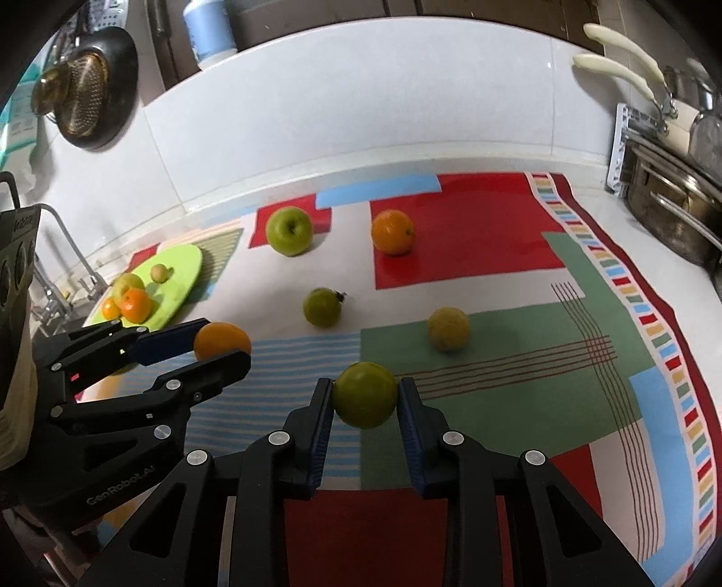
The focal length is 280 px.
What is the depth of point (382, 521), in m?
0.11
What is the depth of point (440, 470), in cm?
6.9
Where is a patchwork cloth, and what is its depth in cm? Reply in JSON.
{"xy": [474, 271], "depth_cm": 21.9}
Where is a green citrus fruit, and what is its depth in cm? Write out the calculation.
Pixel: (364, 401)
Endpoints: (340, 374), (390, 417)
Apparent size = √((390 − 340)² + (417 − 374)²) = 66 px
Actual size ≈ 2.7 cm
Distance from the camera = focal length × actual size ÷ apparent size = 280 × 2.7 ÷ 66 = 11.5 cm
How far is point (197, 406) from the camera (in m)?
0.17
